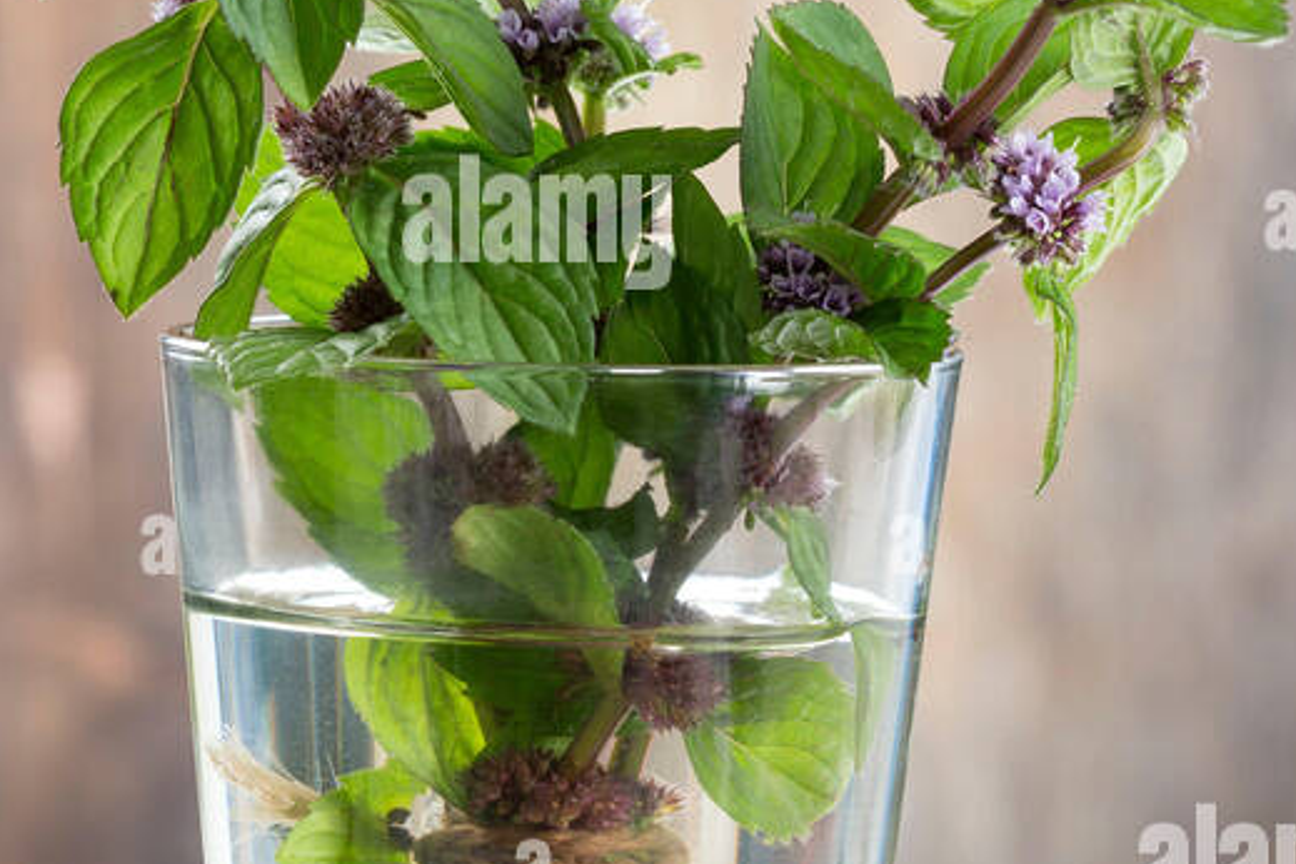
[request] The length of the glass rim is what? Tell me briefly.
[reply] Along its longest axis, the glass rim measures 0.078 m.
